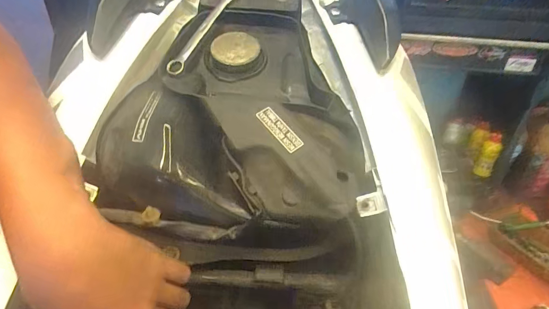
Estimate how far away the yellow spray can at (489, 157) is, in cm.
125.2
